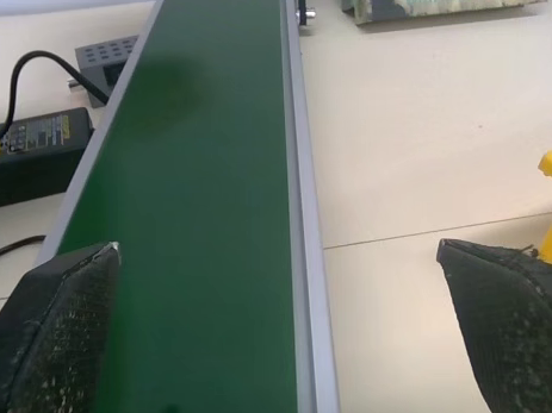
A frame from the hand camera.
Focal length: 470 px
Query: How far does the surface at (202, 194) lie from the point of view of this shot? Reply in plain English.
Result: 6.8 in.
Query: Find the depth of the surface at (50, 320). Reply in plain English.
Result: I'd say 2.6 in.
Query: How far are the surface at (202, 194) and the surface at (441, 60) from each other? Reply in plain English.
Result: Best guess: 11.8 in.
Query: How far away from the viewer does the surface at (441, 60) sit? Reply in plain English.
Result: Somewhere near 15.6 in.
